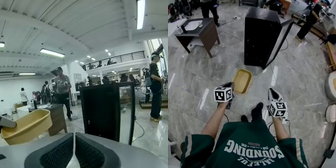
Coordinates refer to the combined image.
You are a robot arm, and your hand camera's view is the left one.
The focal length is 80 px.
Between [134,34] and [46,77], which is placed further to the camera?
[46,77]

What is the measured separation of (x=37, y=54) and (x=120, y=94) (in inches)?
149.95

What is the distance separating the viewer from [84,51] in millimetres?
3918

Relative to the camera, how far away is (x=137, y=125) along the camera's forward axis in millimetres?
1557

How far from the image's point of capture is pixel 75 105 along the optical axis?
428.5 cm

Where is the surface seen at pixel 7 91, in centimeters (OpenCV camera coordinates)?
(-497.9, 34.4, 360.4)

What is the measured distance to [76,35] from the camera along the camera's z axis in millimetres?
2602

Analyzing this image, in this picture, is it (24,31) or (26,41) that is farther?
(26,41)

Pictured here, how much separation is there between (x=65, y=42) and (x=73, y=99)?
9.839ft

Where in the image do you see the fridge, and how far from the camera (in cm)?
(107,110), 79.6 cm

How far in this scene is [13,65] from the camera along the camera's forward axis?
3.242 metres

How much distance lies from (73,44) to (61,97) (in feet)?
7.505

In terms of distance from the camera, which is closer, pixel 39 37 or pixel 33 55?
pixel 39 37

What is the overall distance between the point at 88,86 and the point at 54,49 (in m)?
3.119

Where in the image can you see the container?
(27, 126)

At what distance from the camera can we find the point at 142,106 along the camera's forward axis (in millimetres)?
2490

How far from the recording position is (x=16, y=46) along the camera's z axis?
201.9 cm

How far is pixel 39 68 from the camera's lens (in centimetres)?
467.2

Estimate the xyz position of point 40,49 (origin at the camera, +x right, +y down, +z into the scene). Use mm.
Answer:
(-1769, -1504, 2802)
